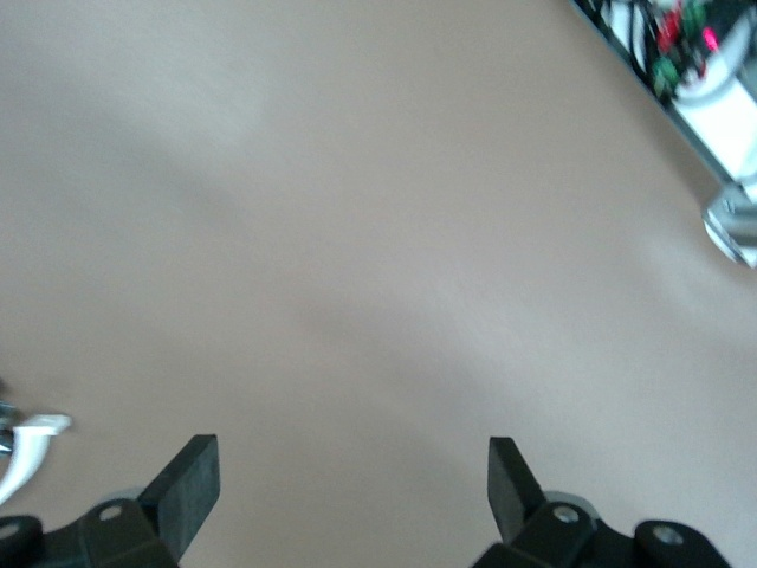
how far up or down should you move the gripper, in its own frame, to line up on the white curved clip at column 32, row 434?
79 mm down.
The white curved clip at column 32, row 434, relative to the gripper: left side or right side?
Left.
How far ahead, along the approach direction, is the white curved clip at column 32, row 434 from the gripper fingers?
212 mm.
